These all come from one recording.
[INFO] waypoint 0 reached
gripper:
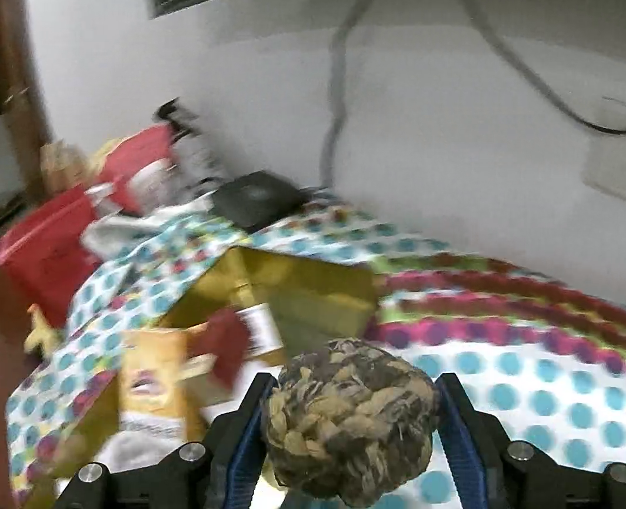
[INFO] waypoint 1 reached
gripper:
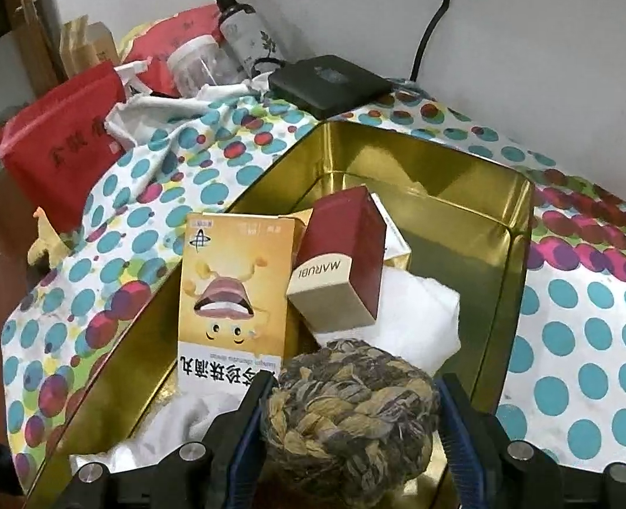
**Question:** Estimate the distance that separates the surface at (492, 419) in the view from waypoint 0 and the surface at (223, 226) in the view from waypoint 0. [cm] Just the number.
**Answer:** 41.8

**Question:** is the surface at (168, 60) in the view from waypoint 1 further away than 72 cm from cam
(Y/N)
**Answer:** N

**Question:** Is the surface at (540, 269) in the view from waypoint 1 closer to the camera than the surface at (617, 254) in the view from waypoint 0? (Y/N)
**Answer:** Y

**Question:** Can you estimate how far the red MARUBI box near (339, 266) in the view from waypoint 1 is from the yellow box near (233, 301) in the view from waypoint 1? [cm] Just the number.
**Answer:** 4.7

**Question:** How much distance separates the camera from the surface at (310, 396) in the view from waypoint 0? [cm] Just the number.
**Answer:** 8.5

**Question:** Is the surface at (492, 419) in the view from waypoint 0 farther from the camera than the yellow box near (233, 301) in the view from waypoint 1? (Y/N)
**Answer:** N

